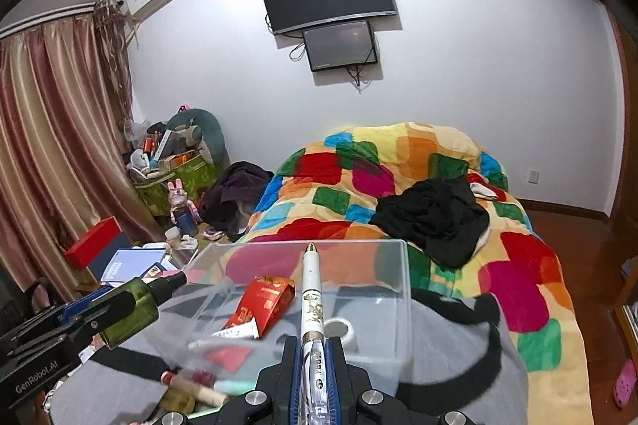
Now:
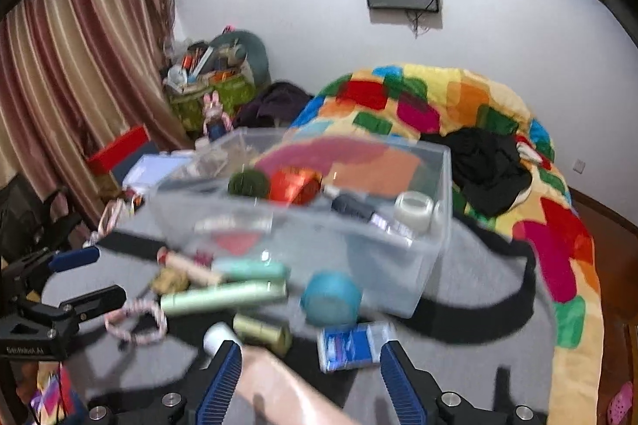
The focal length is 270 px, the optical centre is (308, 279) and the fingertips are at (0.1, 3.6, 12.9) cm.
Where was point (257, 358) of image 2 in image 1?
out of view
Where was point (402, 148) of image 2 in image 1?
[362, 246]
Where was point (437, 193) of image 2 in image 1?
[398, 284]
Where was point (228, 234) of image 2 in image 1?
[220, 352]
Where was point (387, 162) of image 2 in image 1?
[350, 260]
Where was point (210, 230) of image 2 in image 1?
[203, 349]
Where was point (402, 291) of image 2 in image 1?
[381, 379]
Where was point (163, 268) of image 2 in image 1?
[168, 387]
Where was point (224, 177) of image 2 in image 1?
[205, 290]
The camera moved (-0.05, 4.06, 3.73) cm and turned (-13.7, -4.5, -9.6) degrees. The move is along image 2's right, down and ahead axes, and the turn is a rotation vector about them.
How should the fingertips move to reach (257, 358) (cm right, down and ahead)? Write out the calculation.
Match in image 1: out of view, so can't triangulate
Depth ≈ 16.1 cm
Right of the camera ≈ -3.1 cm
Down from the camera ≈ 4.9 cm
Offset = (right, down, depth) - fingertips = (-3.1, 4.9, 16.1) - (0.1, 3.6, 12.9) = (-3.2, 1.3, 3.2) cm
Between the fingers? no
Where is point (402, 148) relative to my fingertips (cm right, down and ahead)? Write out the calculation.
Match in image 1: (362, 246)
Lens distortion: too large to triangulate
Depth ≈ 23.8 cm
Right of the camera ≈ 9.6 cm
Down from the camera ≈ -13.3 cm
Offset = (right, down, depth) - fingertips = (9.6, -13.3, 23.8) - (0.1, 3.6, 12.9) = (9.5, -16.9, 10.9) cm
Between the fingers? no
